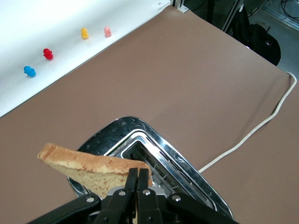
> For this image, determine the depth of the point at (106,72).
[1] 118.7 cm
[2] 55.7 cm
[2] 55.7 cm
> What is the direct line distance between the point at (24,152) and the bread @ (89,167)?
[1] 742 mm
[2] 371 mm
[2] 371 mm
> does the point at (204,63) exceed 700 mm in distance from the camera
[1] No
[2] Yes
[1] No
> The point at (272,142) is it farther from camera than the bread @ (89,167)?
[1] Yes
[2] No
[1] Yes
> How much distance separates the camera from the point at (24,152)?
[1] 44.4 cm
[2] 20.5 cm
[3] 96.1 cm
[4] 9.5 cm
[1] 44.4 cm
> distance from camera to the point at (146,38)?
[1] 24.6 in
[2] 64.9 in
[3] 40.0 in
[1] 24.6 in
